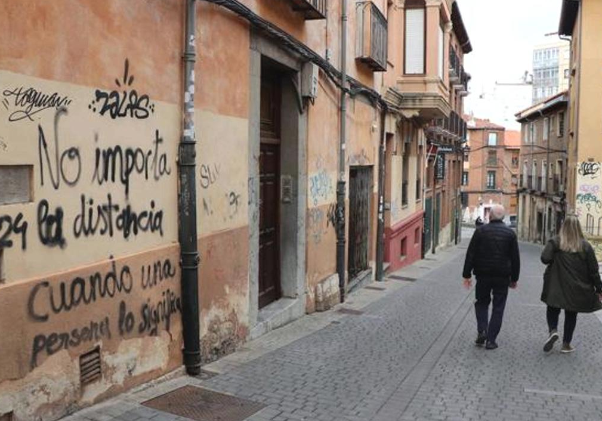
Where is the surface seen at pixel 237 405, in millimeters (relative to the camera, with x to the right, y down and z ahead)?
(-506, 1546, 5151)

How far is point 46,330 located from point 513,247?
5060 mm

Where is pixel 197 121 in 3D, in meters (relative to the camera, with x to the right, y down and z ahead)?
(-0.97, -0.83, 6.15)

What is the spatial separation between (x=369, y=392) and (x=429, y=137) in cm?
1964

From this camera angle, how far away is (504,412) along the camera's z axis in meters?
5.24

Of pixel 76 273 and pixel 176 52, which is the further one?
pixel 176 52

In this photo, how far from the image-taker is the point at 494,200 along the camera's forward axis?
238ft

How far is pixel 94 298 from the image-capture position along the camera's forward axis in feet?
15.4

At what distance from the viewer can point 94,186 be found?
473 cm

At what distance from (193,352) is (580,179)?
2252 centimetres

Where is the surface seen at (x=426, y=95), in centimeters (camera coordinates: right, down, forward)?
(318, -292, 1643)

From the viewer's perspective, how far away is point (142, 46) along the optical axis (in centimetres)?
523

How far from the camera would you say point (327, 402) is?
211 inches

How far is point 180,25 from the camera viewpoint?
573 cm

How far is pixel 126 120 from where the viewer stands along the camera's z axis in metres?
5.07

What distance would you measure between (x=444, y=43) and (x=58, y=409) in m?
16.9

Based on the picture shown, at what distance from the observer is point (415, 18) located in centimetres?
1690

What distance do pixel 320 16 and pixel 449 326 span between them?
4.66 meters

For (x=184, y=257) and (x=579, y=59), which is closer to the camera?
(x=184, y=257)

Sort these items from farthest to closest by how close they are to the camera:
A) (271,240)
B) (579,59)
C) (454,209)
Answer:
(454,209) > (579,59) > (271,240)

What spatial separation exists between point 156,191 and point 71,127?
3.71ft

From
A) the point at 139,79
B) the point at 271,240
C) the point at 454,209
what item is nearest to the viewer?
the point at 139,79

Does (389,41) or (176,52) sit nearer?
(176,52)
